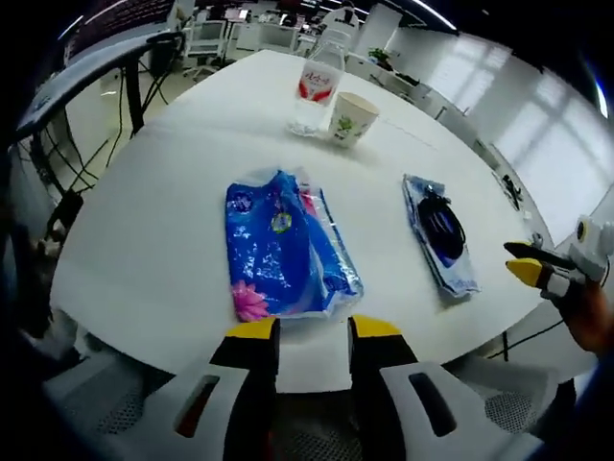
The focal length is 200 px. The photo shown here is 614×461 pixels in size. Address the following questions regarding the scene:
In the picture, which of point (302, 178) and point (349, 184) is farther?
point (349, 184)

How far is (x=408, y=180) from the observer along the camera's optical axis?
1.026 feet

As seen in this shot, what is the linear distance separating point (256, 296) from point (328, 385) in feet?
0.32

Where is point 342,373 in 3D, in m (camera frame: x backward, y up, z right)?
(-0.141, -0.121, 0.024)

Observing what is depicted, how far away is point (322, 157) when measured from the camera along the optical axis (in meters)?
0.28

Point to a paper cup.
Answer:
[352, 118]

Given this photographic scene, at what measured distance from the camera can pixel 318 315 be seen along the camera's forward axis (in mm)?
145

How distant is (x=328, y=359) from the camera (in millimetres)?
145

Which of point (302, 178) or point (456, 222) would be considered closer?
point (302, 178)

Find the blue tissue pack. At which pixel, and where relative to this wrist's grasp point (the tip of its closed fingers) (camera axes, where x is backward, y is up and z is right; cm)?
[284, 246], offset (-5.2, 3.6, -2.3)

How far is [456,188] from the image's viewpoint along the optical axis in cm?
43.7

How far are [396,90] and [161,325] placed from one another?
150.02 inches

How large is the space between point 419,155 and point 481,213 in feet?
0.83

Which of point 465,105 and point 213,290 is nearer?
point 213,290

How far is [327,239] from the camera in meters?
0.20

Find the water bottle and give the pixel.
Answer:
[316, 86]

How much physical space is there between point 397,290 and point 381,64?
369.2 cm

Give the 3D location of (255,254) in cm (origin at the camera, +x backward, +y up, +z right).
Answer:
(-17.0, -2.1, -5.0)

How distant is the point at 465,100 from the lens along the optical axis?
2115 mm

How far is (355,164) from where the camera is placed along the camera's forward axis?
0.30 m
